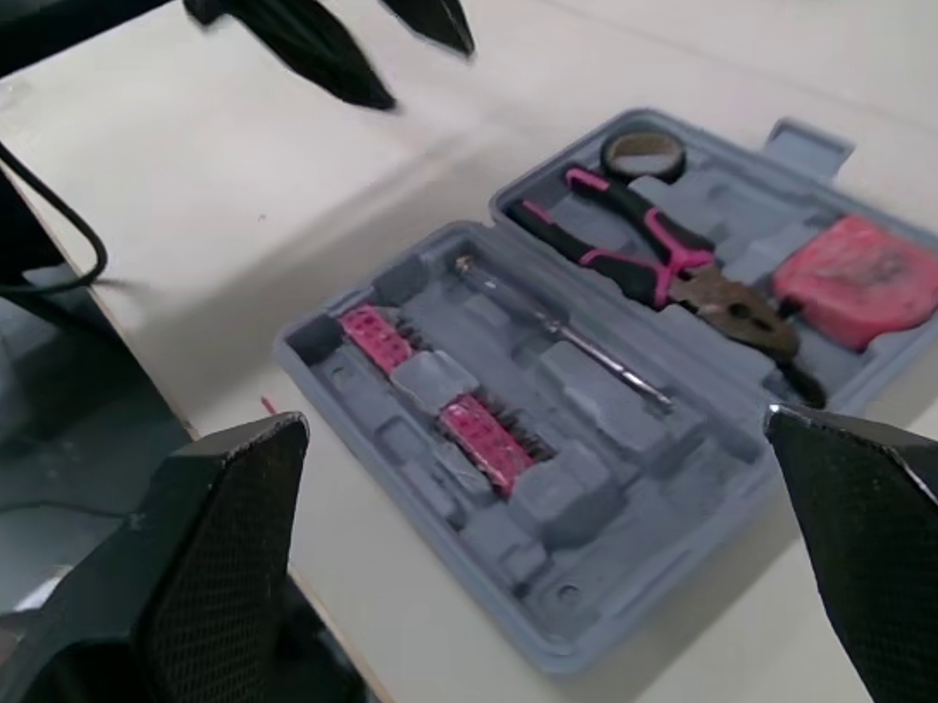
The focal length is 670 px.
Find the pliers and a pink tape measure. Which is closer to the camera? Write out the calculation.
Pliers: at (684, 278), depth ~ 30.3 cm
Pink tape measure: at (861, 283), depth ~ 27.1 cm
Depths: 27.1 < 30.3
Closer: pink tape measure
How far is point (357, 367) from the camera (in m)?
0.309
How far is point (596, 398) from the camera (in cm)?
26.8
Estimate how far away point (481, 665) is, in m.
0.229
